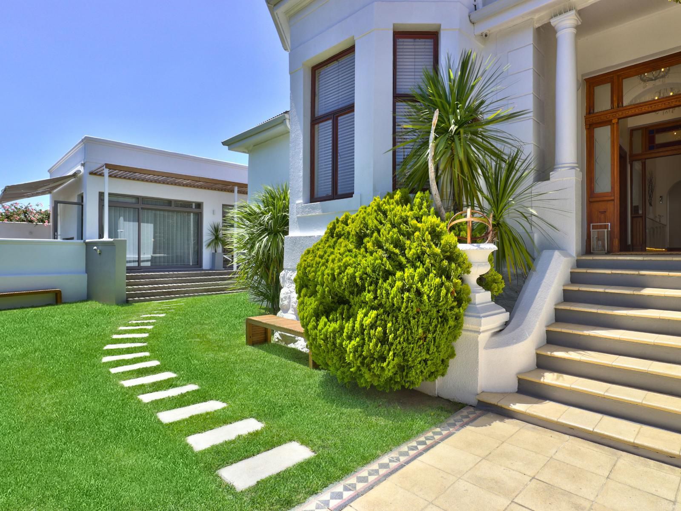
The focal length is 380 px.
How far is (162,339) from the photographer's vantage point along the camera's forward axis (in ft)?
18.5

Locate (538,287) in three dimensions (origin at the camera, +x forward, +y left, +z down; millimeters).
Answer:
(3957, -2081, 338)

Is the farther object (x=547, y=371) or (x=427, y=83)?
(x=427, y=83)

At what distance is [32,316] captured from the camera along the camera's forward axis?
23.2ft

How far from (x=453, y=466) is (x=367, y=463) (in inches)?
21.4

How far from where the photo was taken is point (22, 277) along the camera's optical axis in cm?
895

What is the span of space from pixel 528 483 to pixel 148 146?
13117 millimetres

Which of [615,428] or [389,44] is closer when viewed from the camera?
[615,428]

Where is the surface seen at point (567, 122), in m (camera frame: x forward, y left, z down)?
(4.71, -2.85, -1.67)

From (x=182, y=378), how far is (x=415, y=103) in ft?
13.8

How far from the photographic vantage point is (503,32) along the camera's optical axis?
5.17m

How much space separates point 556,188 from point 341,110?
310 centimetres

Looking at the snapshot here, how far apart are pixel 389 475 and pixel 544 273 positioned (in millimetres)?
2909

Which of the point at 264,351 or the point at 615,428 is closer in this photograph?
the point at 615,428

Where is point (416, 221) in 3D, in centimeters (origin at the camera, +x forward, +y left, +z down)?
(343, -69, -31)

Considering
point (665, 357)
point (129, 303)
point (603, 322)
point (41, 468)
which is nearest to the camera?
point (41, 468)

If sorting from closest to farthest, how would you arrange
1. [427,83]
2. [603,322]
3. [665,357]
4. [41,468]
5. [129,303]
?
1. [41,468]
2. [665,357]
3. [603,322]
4. [427,83]
5. [129,303]

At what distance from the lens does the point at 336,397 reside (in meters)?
3.48

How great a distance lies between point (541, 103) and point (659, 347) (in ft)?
11.6

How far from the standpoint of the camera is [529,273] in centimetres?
428

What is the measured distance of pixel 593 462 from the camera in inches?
94.0

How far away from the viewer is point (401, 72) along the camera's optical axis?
5043mm

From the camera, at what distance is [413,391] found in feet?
11.9
